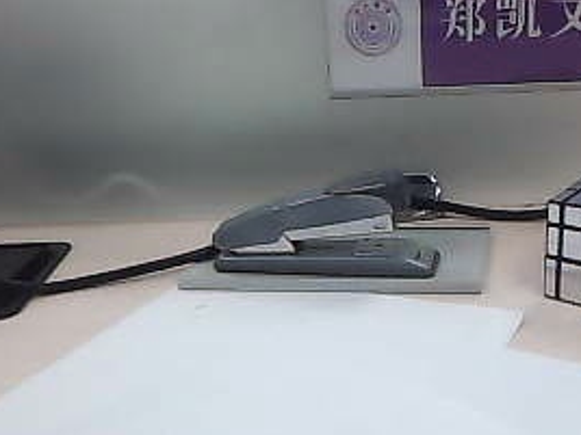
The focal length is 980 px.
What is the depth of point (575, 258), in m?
0.524
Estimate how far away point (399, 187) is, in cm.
60.5
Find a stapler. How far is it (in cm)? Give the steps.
Location: (337, 230)
Edge pixels: (326, 187), (326, 275)
Size in pixels = 275 - 187 = 88 px
Physical size ~ 5.4 cm
Distance = focal length * physical size / size in pixels = 980 * 5.4 / 88 = 60.1 cm
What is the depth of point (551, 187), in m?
0.663
